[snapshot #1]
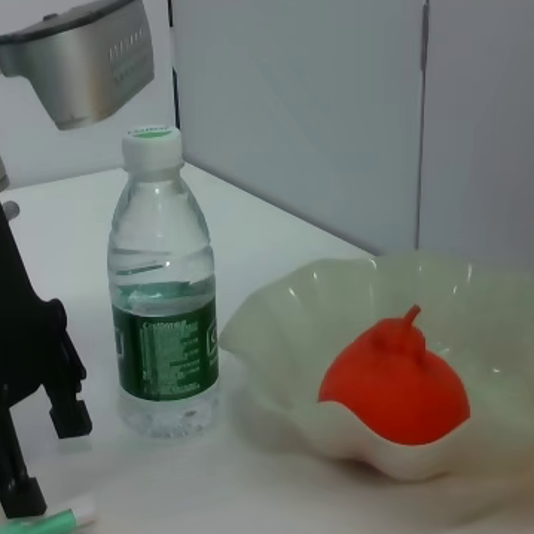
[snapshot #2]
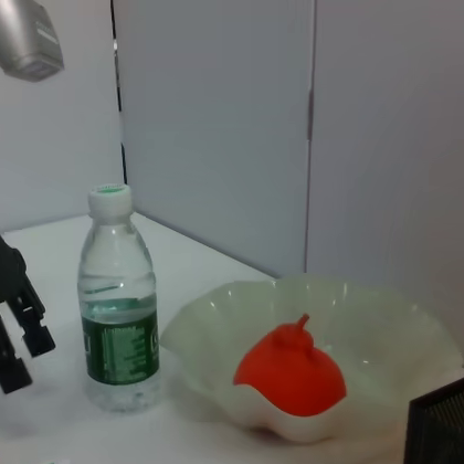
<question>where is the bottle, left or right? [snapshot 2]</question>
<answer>Left</answer>
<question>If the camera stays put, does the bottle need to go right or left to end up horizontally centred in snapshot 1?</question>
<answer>Right</answer>
